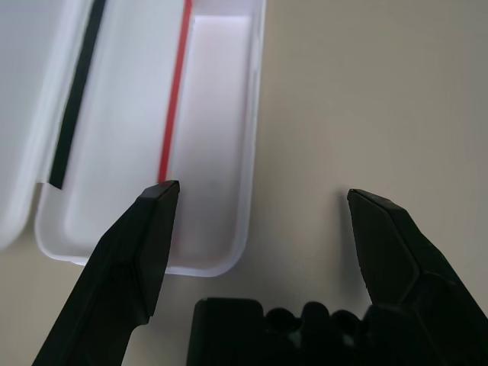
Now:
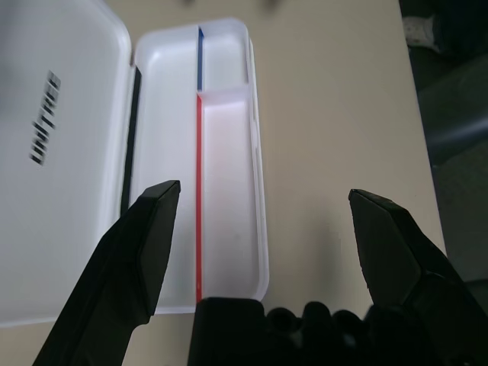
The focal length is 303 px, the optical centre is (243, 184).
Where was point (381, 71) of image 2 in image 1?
out of view
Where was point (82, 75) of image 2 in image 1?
out of view
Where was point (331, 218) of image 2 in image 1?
hidden
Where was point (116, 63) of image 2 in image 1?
out of view
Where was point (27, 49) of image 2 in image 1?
out of view
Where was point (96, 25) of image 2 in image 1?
out of view
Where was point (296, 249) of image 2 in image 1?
hidden
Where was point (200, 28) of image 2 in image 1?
out of view
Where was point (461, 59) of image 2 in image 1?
out of view
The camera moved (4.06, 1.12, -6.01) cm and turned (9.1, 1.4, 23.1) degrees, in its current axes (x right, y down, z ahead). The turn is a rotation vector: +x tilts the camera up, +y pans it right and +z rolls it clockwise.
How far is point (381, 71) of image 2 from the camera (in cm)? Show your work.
In image 1: out of view, so can't triangulate
Depth ≈ 19.8 cm
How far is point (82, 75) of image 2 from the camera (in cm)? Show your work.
In image 1: out of view, so can't triangulate
Depth ≈ 18.4 cm
